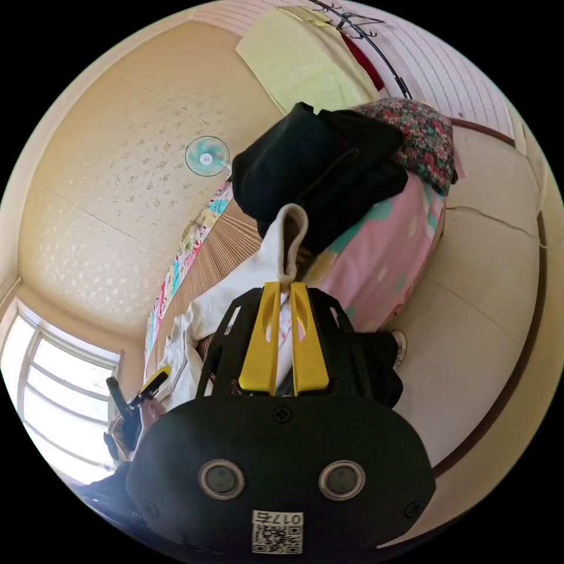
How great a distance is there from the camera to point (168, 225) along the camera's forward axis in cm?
154.6

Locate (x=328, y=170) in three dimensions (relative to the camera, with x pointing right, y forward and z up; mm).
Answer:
(76, 217, 189)

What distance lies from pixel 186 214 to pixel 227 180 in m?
0.611

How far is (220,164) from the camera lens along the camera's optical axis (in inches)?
49.77

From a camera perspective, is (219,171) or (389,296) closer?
(389,296)

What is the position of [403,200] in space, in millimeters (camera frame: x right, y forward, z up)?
(223, 225, 160)

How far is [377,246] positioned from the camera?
247mm

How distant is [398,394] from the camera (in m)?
0.264

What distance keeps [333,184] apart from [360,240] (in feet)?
0.334

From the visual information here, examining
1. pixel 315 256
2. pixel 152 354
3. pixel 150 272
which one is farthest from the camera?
pixel 150 272

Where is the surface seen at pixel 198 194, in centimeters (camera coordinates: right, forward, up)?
(-93.1, 153.9, 105.6)

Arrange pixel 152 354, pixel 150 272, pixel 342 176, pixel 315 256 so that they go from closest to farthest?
pixel 342 176, pixel 315 256, pixel 152 354, pixel 150 272

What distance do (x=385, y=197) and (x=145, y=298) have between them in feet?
8.324

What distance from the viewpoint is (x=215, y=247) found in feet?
2.791

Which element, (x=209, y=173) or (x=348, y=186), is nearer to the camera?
(x=348, y=186)

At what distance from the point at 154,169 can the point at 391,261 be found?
215.3cm

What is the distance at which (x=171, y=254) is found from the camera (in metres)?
1.712

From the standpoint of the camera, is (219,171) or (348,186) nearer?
(348,186)

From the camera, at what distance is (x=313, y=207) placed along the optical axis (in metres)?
0.255

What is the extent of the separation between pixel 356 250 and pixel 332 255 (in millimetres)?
42

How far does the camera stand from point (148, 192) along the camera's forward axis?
4.088ft

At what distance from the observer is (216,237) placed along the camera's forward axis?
90.7cm

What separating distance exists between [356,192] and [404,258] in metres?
0.189
